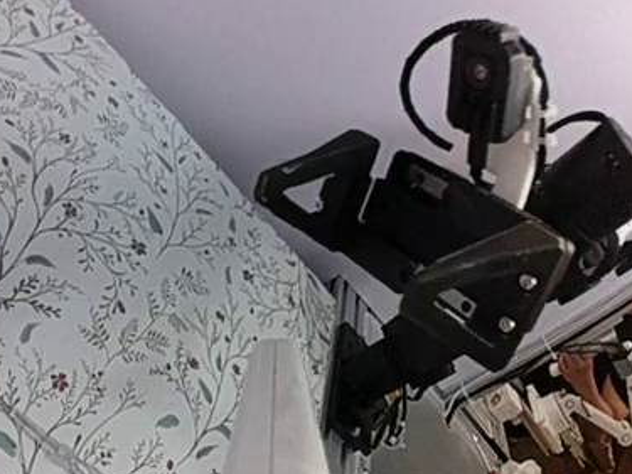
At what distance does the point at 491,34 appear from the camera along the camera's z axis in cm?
24.2

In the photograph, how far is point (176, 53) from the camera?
737 mm

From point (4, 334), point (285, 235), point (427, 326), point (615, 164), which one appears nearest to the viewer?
point (427, 326)

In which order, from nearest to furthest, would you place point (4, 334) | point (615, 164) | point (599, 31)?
point (615, 164) < point (4, 334) < point (599, 31)

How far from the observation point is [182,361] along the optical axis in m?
0.458

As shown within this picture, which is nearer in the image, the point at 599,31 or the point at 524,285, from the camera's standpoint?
the point at 524,285

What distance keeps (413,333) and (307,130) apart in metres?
0.313

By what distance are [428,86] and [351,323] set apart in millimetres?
336

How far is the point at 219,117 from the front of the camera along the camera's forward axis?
2.519ft

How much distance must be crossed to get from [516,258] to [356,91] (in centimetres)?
55.6

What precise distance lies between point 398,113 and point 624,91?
1.044 feet

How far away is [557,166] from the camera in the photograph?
31.6 cm

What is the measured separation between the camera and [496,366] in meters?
0.243

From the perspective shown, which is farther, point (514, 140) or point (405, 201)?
point (405, 201)

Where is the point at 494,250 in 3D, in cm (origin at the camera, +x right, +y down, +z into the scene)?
(7.1, 0.5, 22.0)

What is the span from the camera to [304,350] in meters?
0.641

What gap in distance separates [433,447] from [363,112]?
0.478 meters

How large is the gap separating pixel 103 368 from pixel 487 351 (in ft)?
0.882

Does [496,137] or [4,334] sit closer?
[496,137]

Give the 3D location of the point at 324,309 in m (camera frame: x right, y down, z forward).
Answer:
(0.011, 0.095, 0.752)

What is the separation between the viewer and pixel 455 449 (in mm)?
854

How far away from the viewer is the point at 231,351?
52.3cm

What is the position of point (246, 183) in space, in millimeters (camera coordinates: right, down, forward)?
(-96, -76, 801)
